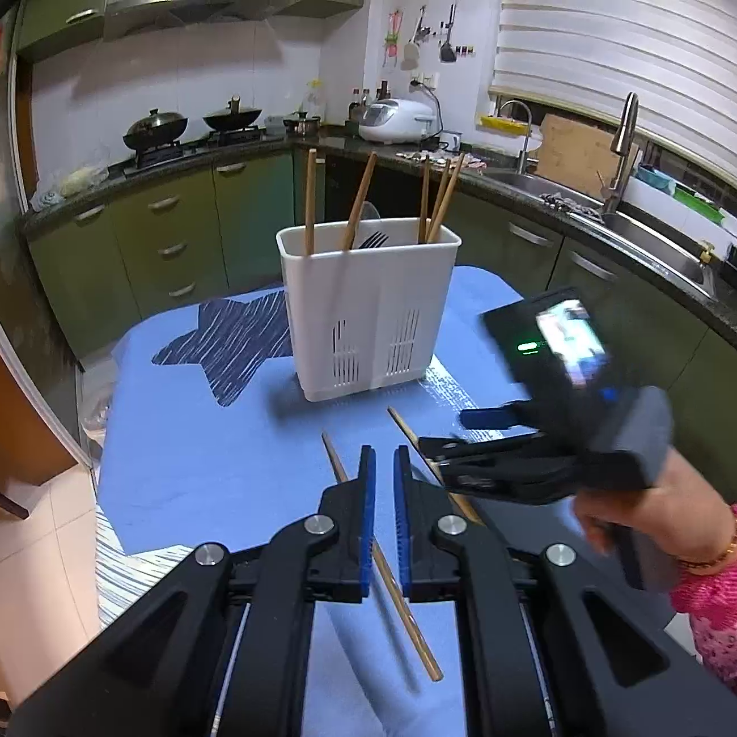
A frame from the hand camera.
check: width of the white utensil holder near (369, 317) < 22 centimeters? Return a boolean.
True

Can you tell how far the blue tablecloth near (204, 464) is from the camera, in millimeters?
Looks like 277 millimeters.

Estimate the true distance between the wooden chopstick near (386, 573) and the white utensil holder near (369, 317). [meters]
Best guess: 0.203 meters.

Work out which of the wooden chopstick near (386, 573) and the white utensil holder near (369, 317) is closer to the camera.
The wooden chopstick, it seems.

